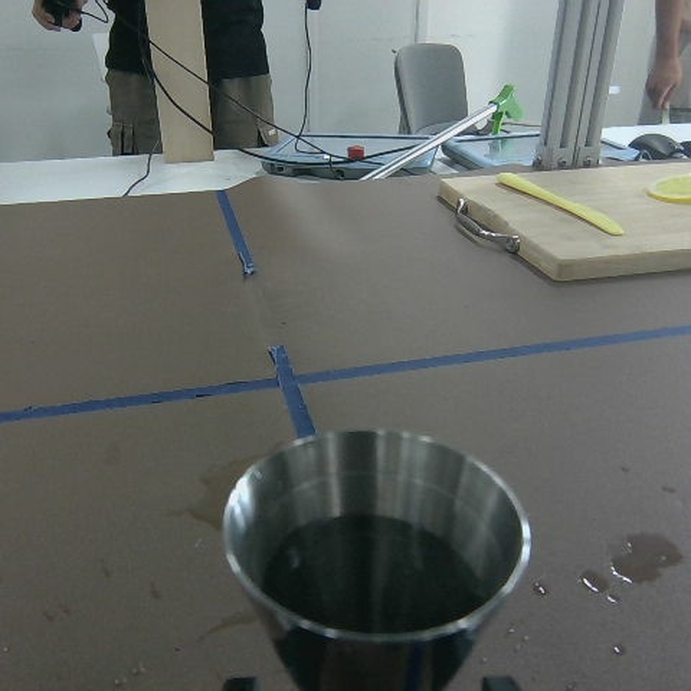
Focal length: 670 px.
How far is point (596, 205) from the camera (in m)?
0.592
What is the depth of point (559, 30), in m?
0.699
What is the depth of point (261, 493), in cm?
18.1
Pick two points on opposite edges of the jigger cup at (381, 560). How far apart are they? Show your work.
Real size ≈ 7.2 cm
Endpoints: (228, 560), (527, 560)
Apparent size = 527 − 228 = 299 px
